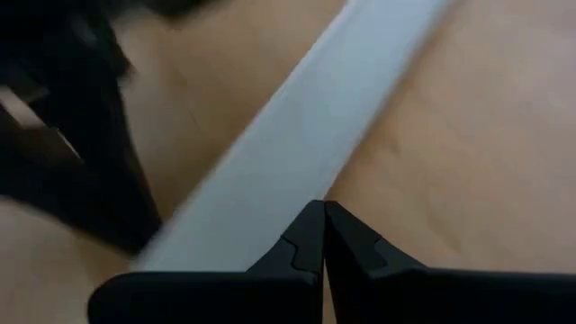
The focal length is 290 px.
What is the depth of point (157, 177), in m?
0.149
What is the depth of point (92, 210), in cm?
11.8
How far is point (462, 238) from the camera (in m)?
0.121
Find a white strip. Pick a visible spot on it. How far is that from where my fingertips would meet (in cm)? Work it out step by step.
Where the fingertips would meet: at (316, 212), depth ≈ 10.9 cm
White strip: at (284, 160), depth ≈ 14.5 cm
Ahead = object depth - fingertip depth = 14.5 - 10.9 = 3.6 cm
Right of the fingertips ≈ -1.2 cm
Down from the fingertips ≈ -2.0 cm
Distance = √(ahead² + right² + down²) = √(3.6² + (-1.2)² + (-2.0)²) = 4.3 cm
